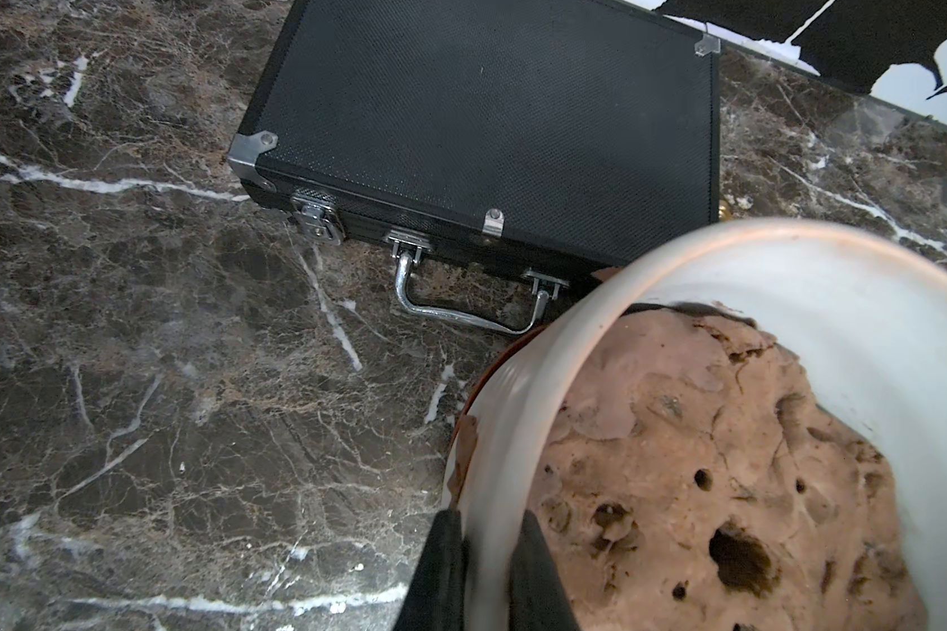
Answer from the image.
### How far is the black case @ 437,104 from the fingertips, broken down into sideways, up-down and forward-back?
Options: 3cm to the right, 9cm up, 20cm forward | 3cm to the left, 9cm up, 20cm forward | 3cm to the left, 9cm down, 20cm forward | 3cm to the right, 9cm down, 20cm forward
3cm to the left, 9cm up, 20cm forward

### How far ahead of the fingertips is the metal handle @ 448,315, measured along the gripper's pointing direction?
Options: 32cm | 16cm
16cm

### From the wrist camera view, how far is the lumpy brown mass @ 714,504 from the fingertips?
Options: 71cm | 8cm | 16cm | 34cm
8cm

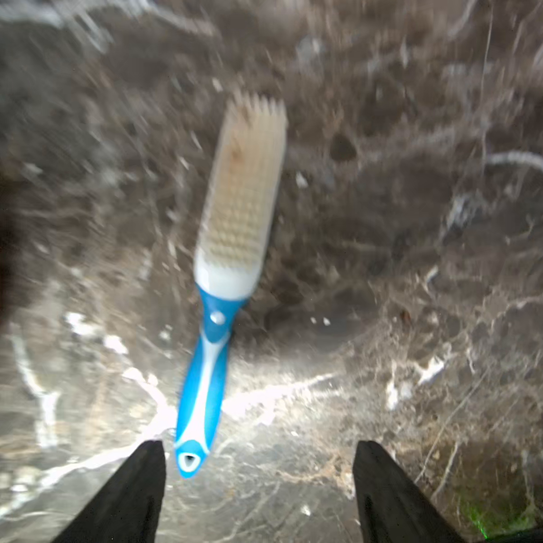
### How far is the brush @ 248,159 from the fingertips, broken down into sideways, up-down and forward-back?
Options: 1cm to the left, 7cm down, 12cm forward | 1cm to the left, 7cm up, 12cm forward
1cm to the left, 7cm up, 12cm forward

